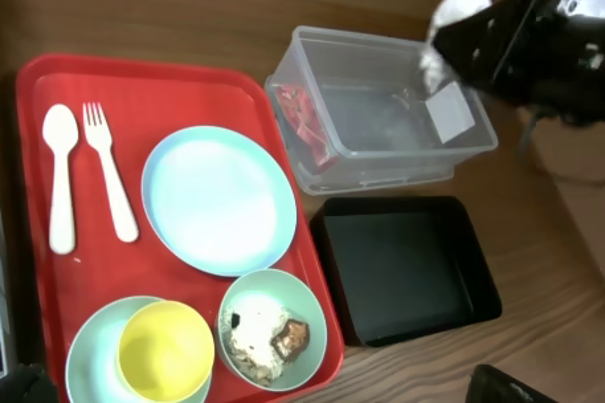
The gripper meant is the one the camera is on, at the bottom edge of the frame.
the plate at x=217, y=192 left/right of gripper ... Left
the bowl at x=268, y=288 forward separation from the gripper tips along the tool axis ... 325 millimeters
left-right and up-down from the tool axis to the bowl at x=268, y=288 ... 7 millimeters to the right, 187 millimeters down
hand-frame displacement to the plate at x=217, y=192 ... 51 millimeters to the left, 105 millimeters down, 401 millimeters forward
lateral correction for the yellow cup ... 76 millimeters to the left
